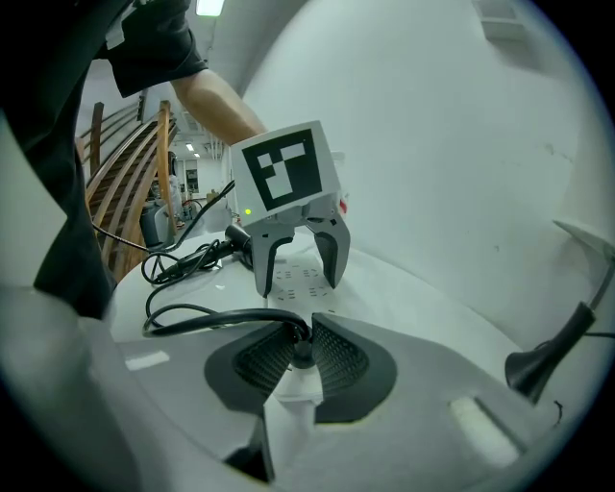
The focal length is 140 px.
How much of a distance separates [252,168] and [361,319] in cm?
21.3

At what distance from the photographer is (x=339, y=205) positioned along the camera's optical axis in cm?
26.8

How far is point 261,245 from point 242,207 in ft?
0.216

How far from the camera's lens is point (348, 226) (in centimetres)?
41.4

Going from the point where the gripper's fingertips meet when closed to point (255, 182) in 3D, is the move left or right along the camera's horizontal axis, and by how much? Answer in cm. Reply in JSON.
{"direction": "left", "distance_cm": 2.9}

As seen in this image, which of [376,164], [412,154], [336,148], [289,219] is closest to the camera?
[289,219]

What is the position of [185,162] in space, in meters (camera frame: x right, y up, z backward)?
(-4.238, 2.850, -3.864)

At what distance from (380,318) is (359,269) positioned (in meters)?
0.125

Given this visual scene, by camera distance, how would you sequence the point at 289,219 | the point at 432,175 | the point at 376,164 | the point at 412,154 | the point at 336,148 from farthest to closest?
1. the point at 336,148
2. the point at 376,164
3. the point at 412,154
4. the point at 432,175
5. the point at 289,219

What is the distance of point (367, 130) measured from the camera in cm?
29.5

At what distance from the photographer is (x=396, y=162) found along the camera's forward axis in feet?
0.860

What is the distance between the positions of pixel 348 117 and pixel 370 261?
400 millimetres

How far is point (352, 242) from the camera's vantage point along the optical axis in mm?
414

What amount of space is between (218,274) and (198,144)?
6.056m

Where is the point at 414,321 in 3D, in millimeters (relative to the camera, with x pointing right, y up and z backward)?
(159, -114, -170)

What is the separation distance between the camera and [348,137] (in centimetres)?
34.7

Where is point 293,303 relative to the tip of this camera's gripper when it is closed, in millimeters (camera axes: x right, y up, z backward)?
(-9, -19, -63)

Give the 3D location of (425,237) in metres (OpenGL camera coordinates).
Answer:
(0.238, 0.012, -0.245)

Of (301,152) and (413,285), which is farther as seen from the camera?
(413,285)

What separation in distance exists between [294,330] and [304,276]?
0.124 meters

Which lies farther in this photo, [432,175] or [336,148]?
[336,148]

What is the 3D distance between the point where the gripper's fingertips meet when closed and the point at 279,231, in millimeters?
87

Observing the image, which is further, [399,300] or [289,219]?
[399,300]

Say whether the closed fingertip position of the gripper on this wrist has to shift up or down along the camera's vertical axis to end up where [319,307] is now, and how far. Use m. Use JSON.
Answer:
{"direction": "down", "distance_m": 0.023}

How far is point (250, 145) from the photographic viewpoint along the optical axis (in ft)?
0.275

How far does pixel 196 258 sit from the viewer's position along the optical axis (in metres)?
0.226

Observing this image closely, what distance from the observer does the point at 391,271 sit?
0.942 feet
